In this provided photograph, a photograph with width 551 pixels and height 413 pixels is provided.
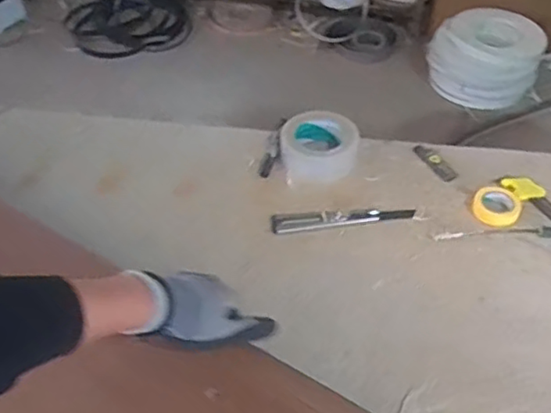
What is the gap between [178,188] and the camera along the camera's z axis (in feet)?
2.972

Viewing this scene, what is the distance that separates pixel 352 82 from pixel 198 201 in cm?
172.7

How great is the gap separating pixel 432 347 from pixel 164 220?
400 millimetres

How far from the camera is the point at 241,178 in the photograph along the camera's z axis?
0.907 metres

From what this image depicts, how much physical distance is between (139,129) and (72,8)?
177.8 cm

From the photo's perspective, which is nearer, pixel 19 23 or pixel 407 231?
pixel 407 231

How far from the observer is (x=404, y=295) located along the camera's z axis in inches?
29.11

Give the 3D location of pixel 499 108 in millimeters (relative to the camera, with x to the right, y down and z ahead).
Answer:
(861, -376, 2352)

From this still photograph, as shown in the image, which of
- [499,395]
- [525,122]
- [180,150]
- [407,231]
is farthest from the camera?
[525,122]

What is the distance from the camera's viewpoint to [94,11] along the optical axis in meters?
2.496

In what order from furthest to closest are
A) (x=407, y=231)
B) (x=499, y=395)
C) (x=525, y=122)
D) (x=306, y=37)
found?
(x=306, y=37) → (x=525, y=122) → (x=407, y=231) → (x=499, y=395)

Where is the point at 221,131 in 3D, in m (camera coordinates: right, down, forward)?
(-0.084, -0.118, 0.981)

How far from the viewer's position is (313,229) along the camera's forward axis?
83.0cm

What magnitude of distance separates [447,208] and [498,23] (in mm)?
1609

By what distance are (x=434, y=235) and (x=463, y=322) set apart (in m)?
0.139

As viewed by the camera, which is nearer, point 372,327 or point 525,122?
point 372,327

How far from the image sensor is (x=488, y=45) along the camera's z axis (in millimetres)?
2241

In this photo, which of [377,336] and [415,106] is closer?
[377,336]

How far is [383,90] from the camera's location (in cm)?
247.6

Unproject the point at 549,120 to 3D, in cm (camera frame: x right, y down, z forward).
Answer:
(103.4, -32.4, 229.4)

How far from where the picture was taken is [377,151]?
937 millimetres

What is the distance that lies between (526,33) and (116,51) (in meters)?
1.569

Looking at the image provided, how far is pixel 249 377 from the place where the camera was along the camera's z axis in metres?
0.614
